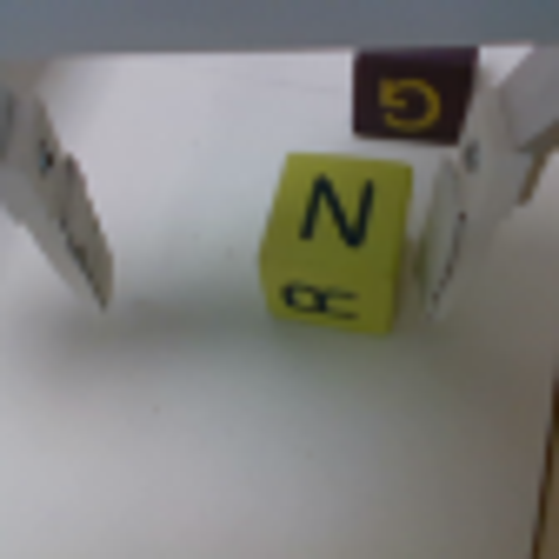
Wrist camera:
Seen from the camera, the spot at (382, 422) lies at a depth of 16.7 centimetres.
The camera sees the spot at (422, 183) at a depth of 20.3 centimetres.
Looking at the spot at (296, 103) and the spot at (43, 356), the camera sits closer to the spot at (43, 356).
Between the spot at (322, 136) and the spot at (356, 342), the nearer to the camera turns out to be the spot at (356, 342).
The z-distance from the camera to the spot at (76, 76) is 24.3 centimetres.
